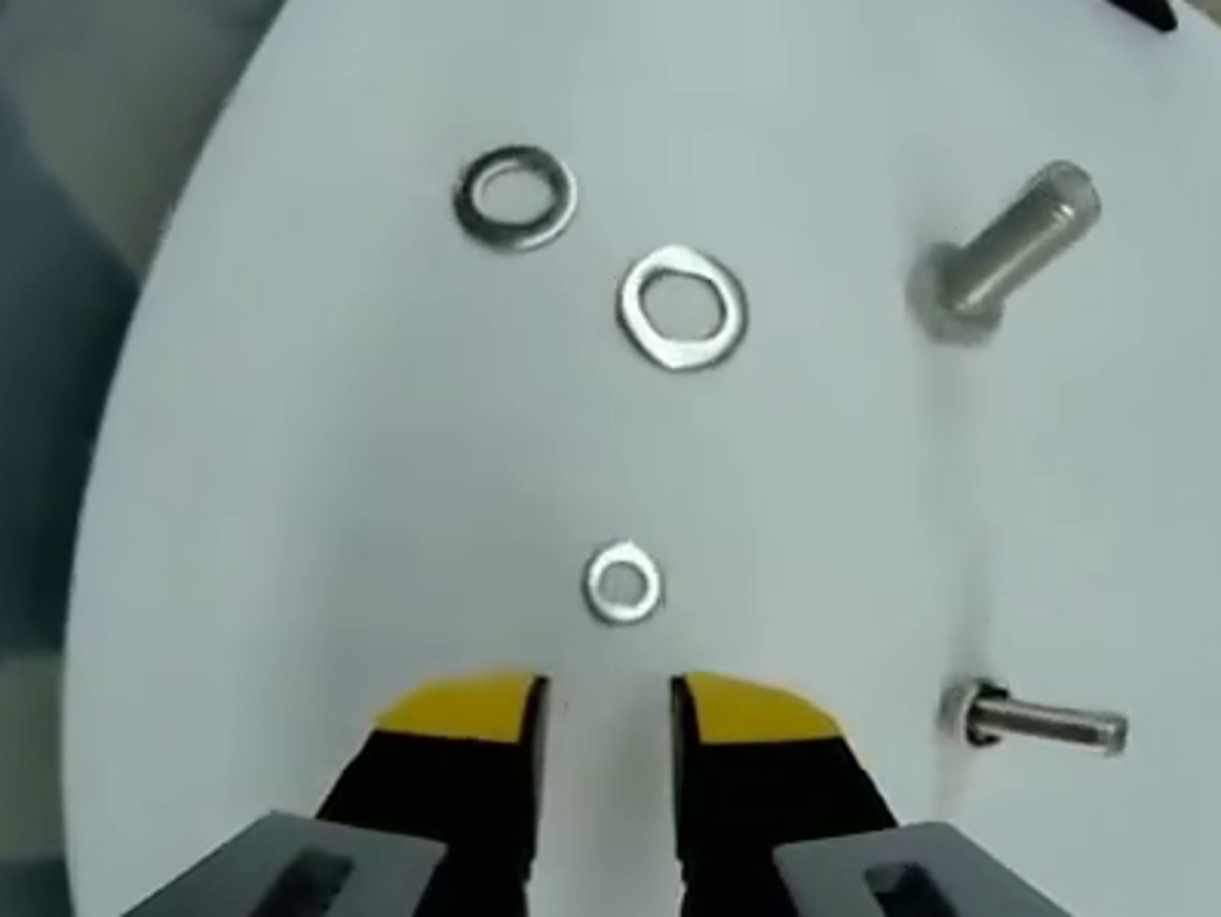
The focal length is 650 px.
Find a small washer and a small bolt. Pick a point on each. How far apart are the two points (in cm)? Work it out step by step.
Small washer: pixel (624, 584), depth ≈ 15.0 cm
Small bolt: pixel (1041, 722), depth ≈ 10.6 cm
Gap across the image ≈ 9.8 cm
Depth gap = 15.0 - 10.6 = 4.4 cm
Total distance = √(gap across the image² + depth gap²) = √(9.8² + 4.4²) = 10.7 cm
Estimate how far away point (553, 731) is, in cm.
13.8
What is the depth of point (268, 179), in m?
0.18
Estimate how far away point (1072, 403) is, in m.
0.17
